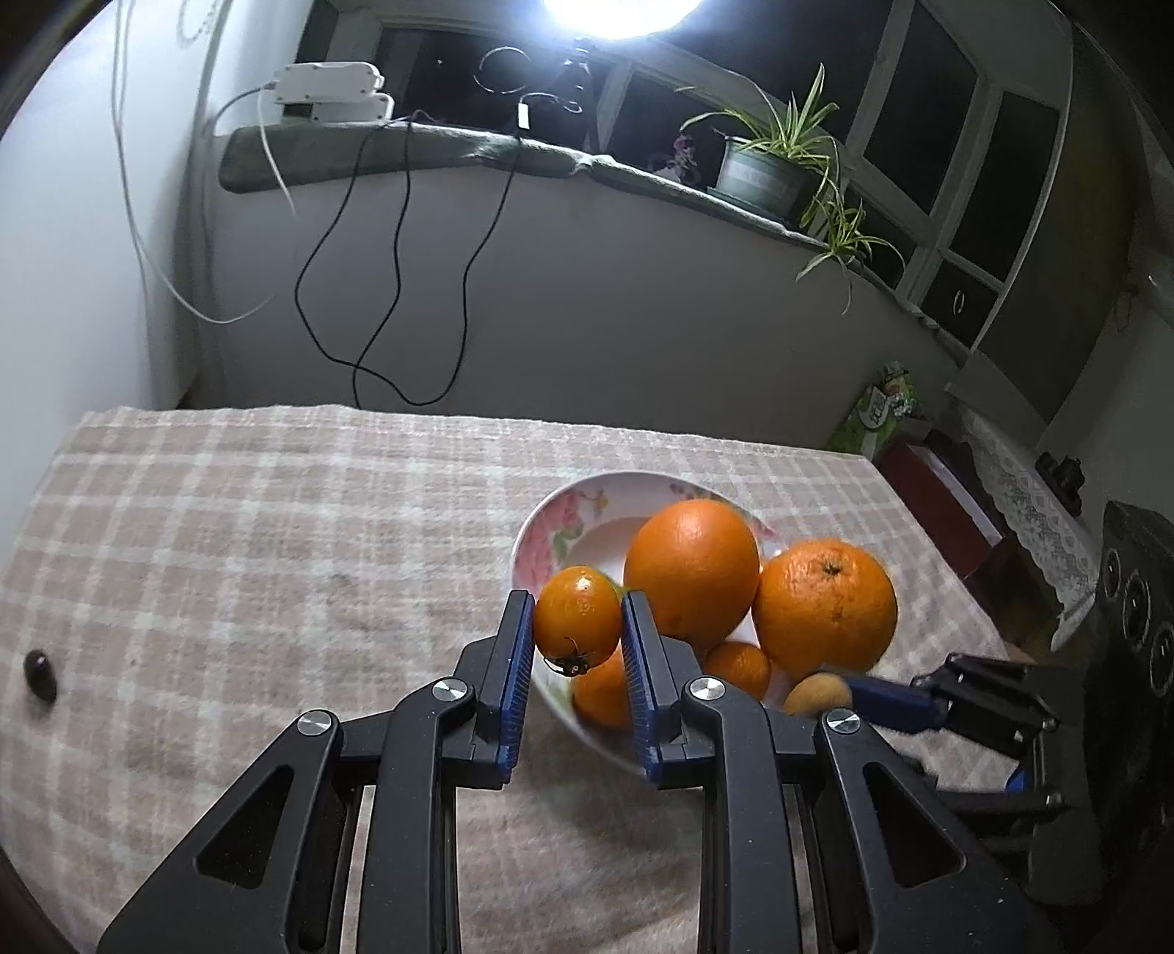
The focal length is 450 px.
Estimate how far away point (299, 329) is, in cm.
44.1
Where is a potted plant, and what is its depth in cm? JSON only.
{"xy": [776, 170], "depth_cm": 49.9}
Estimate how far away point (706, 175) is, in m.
1.025
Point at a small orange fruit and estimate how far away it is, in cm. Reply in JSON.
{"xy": [577, 614], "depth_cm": 10.8}
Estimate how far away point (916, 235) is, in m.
1.314
